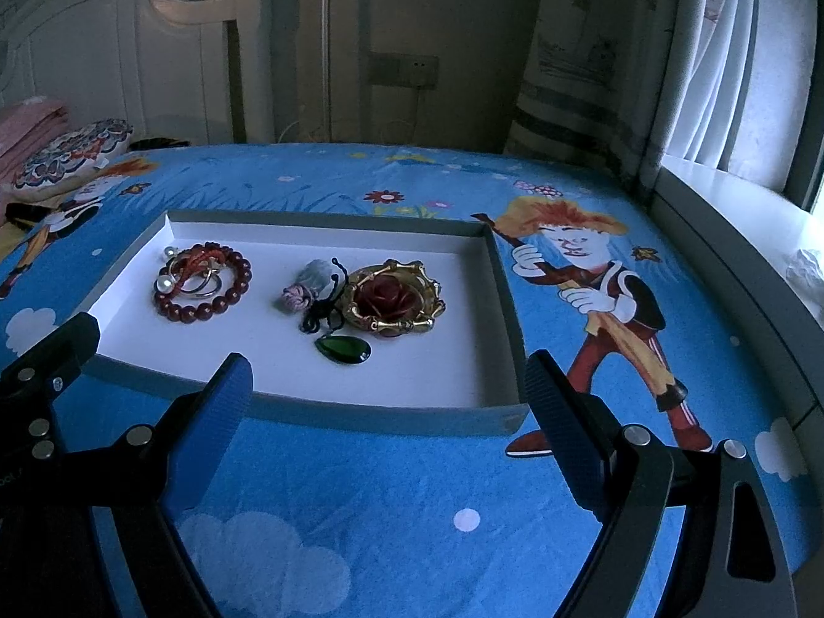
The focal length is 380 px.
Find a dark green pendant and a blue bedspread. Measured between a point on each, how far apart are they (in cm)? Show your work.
Dark green pendant: at (350, 350), depth ≈ 22.6 cm
Blue bedspread: at (323, 539), depth ≈ 13.7 cm
Offset across the image ≈ 7.3 cm
Depth offset = 22.6 − 13.7 = 8.9 cm
Straight-line distance = √(offset across the image² + depth offset²) = √(7.3² + 8.9²) = 11.5 cm
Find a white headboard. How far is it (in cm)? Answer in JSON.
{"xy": [110, 41], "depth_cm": 79.3}
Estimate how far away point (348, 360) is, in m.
0.22
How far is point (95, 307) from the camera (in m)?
0.22
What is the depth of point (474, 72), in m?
0.86
